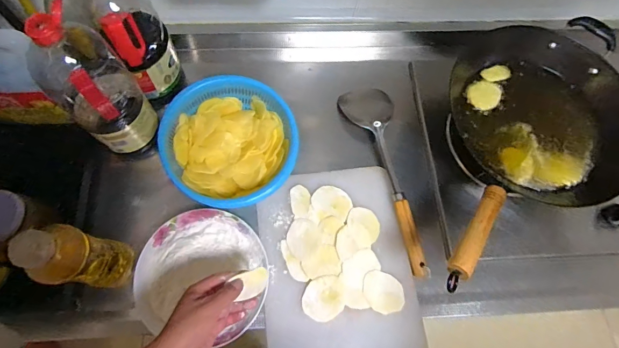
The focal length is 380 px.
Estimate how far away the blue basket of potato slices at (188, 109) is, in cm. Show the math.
Edges: (156, 142), (299, 142)
Real size: about 23.8 cm
Size in the image = 299 - 156 = 143 px
Depth = focal length * real size / size in the image = 380 * 23.8 / 143 = 63.2 cm
